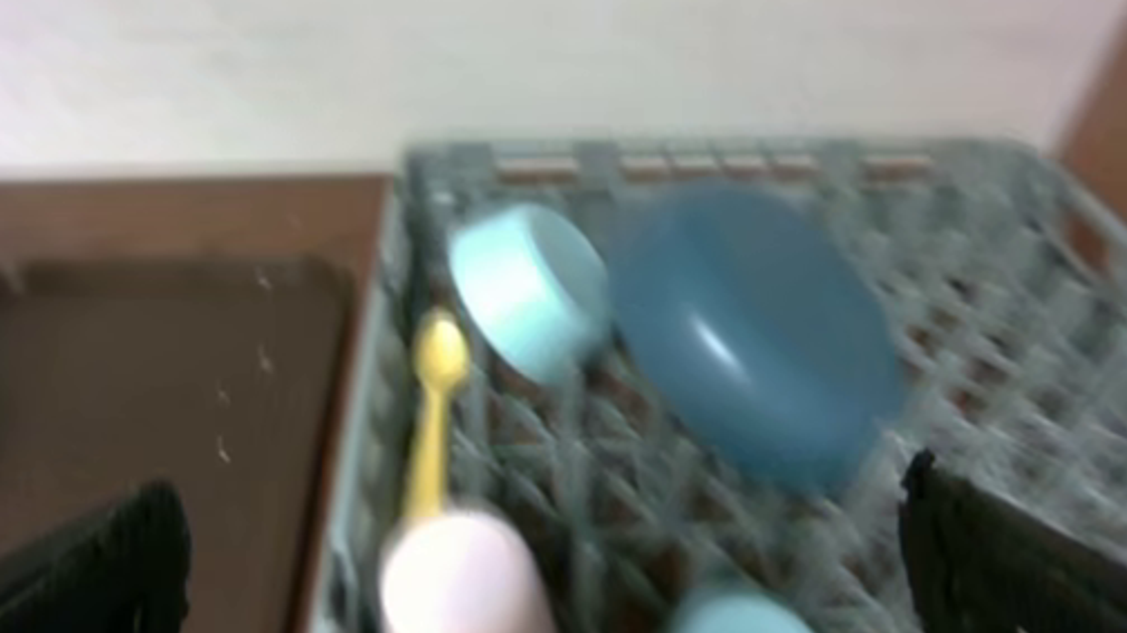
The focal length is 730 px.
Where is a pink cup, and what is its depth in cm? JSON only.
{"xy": [470, 629], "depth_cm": 25.1}
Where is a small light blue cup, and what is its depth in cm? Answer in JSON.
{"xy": [524, 262], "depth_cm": 42.0}
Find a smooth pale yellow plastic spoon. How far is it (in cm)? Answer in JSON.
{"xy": [439, 343], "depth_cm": 47.8}
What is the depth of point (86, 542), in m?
0.075
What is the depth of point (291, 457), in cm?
44.6
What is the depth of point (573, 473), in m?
0.425
